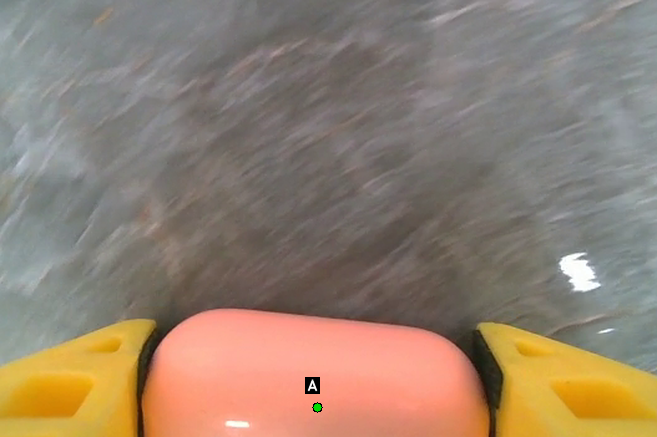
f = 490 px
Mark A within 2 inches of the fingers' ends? Yes
